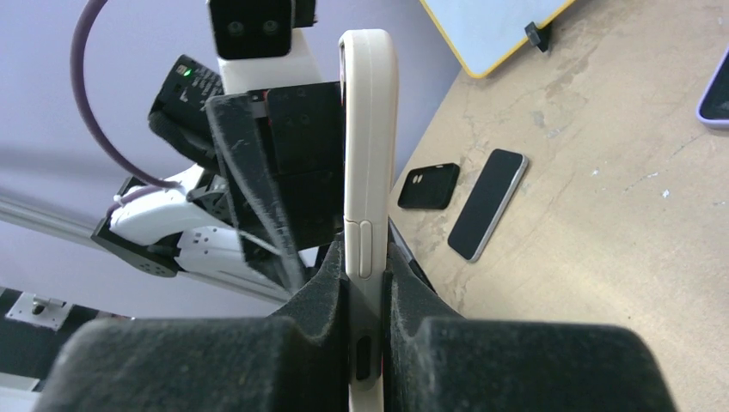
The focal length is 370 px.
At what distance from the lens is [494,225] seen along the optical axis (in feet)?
1.485

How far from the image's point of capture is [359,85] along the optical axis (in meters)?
0.088

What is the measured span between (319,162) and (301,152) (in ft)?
0.040

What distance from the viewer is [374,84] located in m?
0.088

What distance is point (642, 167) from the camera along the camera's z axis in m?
0.317

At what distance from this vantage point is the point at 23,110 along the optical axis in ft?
2.012

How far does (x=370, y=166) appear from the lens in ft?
0.315

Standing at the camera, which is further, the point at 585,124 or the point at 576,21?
the point at 576,21

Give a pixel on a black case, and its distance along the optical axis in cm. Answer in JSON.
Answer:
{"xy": [428, 185], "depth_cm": 62.6}

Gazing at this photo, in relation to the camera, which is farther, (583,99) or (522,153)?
(522,153)

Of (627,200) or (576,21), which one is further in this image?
(576,21)

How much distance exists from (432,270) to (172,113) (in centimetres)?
39.0

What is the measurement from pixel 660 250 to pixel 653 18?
24.3cm

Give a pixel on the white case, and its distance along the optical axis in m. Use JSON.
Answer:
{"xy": [368, 163], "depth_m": 0.095}

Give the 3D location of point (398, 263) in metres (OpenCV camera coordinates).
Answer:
(0.008, 0.016, 0.116)

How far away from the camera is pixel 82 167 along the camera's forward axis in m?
0.670

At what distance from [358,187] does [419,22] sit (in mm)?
682

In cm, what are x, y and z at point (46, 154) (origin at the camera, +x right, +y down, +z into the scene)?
(-57.2, -10.3, 65.0)

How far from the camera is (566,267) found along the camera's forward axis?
13.70 inches
